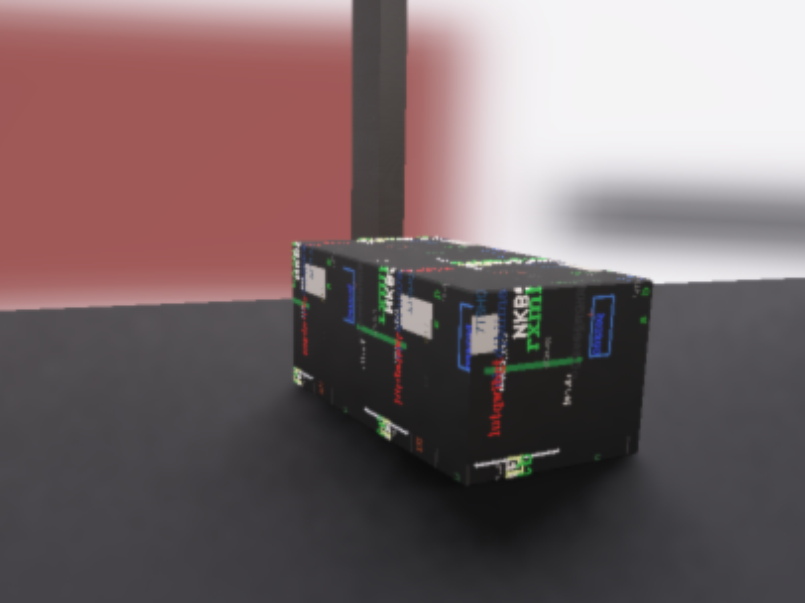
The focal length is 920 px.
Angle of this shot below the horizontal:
10 deg
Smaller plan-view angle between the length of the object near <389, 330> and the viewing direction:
29 deg
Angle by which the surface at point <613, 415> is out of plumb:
0 deg
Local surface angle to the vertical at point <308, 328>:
0 deg
